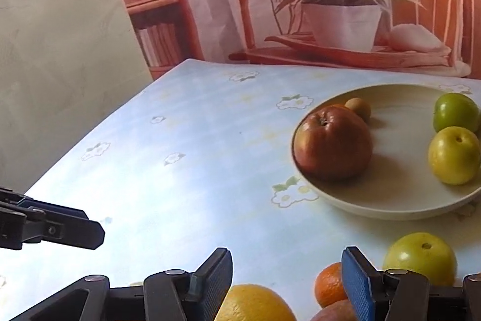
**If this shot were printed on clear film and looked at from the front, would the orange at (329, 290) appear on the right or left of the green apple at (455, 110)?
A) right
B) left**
B) left

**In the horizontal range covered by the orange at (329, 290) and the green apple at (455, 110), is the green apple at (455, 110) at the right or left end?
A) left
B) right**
B) right

